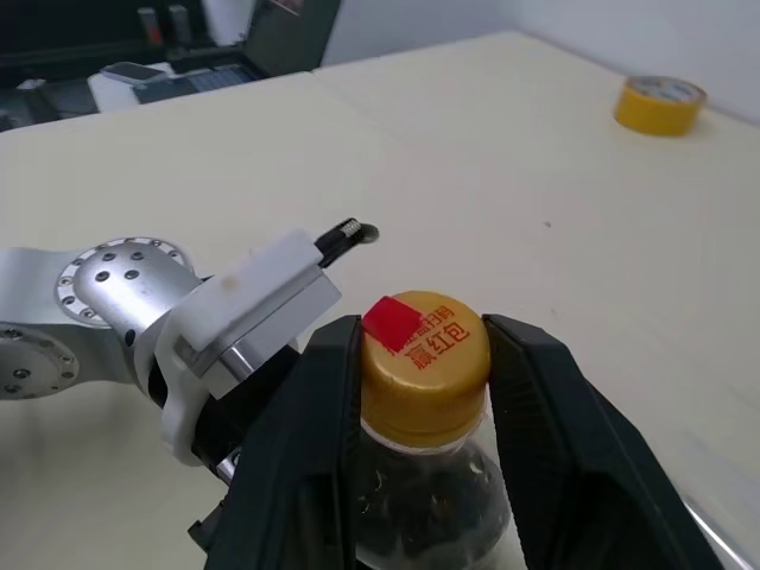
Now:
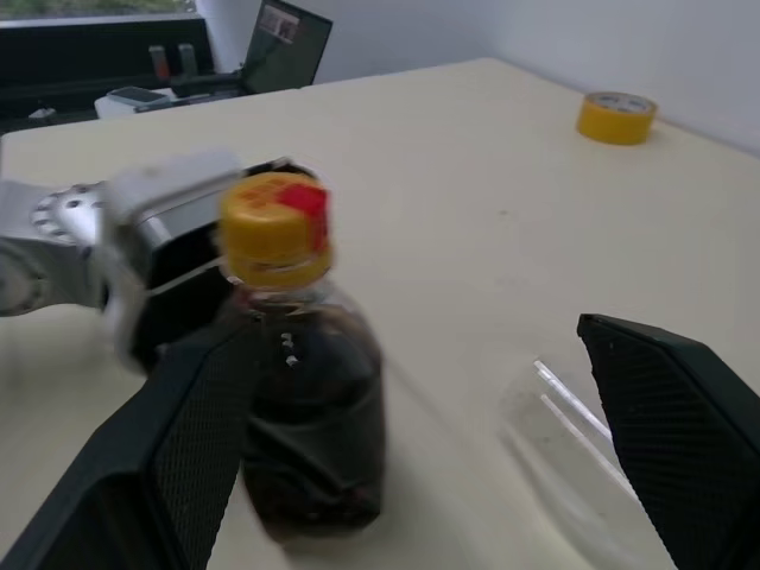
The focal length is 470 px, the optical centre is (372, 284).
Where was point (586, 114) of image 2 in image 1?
[626, 102]
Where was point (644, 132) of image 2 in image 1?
[690, 122]
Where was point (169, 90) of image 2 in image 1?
[166, 65]
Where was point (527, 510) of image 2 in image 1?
out of view
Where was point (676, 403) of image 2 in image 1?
on the gripper
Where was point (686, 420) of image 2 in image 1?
on the gripper
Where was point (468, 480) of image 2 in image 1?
hidden
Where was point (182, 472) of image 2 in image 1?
on the gripper
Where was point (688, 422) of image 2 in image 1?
on the gripper
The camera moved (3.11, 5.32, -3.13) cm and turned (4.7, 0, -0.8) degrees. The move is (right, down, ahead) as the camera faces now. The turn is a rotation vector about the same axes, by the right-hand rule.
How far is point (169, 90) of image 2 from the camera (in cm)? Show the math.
In image 1: (166, 65)
Lens distortion: small
Corrected for the turn = (166, 65) rotated by (-4.7, 0, 0.8) degrees = (176, 108)
Shift in y = 108 - 90 = 18 px
Pixels from centre = 108 - 284 = -176 px
Depth = (focal length * move down - pixels from centre * move ahead) / shift = (470 * 5.32 - (-176) * (-3.13)) / 18 = (2500.4 - 550.88) / 18 = 1949.52 / 18 = 108.3 cm
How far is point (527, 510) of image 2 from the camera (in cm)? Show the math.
In image 1: out of view, so can't triangulate
Depth ~ 23.4 cm
